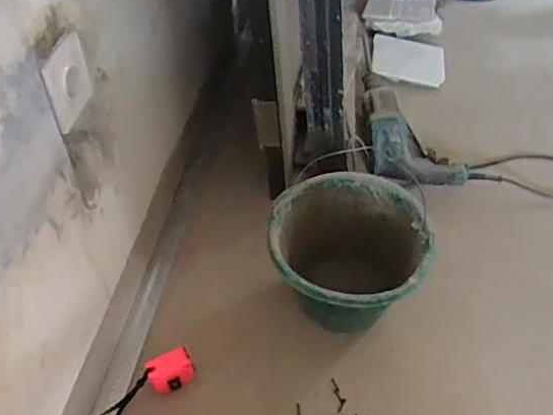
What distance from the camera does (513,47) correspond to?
1.637 metres

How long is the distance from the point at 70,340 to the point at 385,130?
77.0 cm

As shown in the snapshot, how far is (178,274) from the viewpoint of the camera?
108.3 centimetres

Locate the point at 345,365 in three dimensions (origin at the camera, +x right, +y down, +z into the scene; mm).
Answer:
(115, 264, 936)

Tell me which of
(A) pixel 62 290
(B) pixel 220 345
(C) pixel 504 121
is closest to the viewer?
(A) pixel 62 290

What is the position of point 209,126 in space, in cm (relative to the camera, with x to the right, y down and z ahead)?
(-15.3, -18.7, 132.8)

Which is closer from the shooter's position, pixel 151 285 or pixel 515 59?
pixel 151 285

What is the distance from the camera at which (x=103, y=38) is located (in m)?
0.773

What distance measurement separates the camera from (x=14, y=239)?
608mm

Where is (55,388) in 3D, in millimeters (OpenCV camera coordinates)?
(-282, 231, 743)

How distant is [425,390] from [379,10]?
4.157ft

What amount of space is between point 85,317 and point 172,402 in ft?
0.673

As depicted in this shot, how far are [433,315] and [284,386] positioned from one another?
304 millimetres

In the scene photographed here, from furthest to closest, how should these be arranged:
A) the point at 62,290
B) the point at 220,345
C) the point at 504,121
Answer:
the point at 504,121
the point at 220,345
the point at 62,290

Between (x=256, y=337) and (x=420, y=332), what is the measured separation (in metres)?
0.285

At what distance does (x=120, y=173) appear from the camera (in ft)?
2.856

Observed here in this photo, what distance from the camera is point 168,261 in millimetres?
1095

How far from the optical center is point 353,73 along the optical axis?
1.379 metres

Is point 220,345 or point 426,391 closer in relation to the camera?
point 426,391

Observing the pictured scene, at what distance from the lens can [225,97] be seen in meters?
1.316

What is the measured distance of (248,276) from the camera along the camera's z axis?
1.097m

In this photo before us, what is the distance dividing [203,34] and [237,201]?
1.290ft

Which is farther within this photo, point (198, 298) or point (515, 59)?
point (515, 59)
